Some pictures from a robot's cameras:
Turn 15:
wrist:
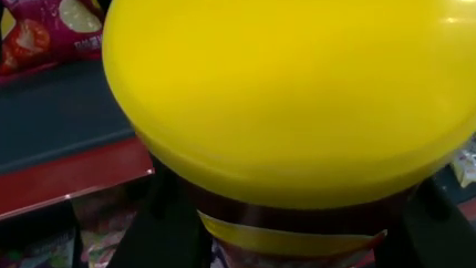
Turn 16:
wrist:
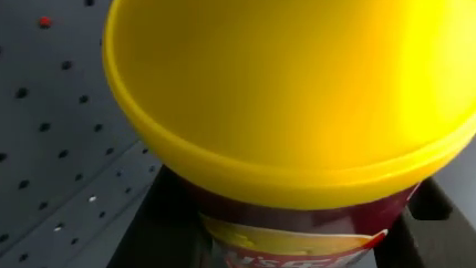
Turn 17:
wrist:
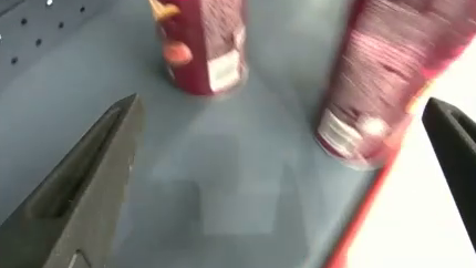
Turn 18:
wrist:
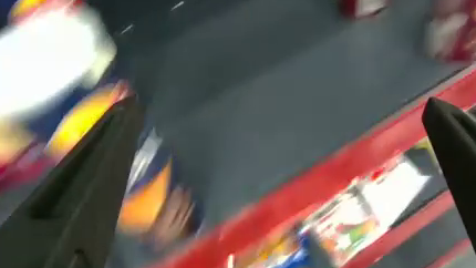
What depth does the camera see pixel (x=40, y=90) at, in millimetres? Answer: I'd estimate 182mm.
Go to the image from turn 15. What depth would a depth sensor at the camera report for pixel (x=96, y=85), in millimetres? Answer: 432mm, roughly.
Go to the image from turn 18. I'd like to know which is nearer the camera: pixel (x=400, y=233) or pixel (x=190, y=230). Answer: Pixel (x=190, y=230) is in front.
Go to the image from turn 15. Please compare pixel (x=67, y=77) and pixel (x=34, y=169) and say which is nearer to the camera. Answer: Pixel (x=34, y=169), it seems.
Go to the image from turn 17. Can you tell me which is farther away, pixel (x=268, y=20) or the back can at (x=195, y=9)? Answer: The more distant is pixel (x=268, y=20).
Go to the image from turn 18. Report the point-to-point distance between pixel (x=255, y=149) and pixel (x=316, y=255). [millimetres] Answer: About 408mm.
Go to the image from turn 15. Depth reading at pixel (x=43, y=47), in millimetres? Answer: Somewhere near 454mm.
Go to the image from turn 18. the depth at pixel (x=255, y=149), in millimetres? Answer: Depth: 378mm.
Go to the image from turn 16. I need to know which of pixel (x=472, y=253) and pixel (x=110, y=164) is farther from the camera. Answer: Pixel (x=110, y=164) is more distant.
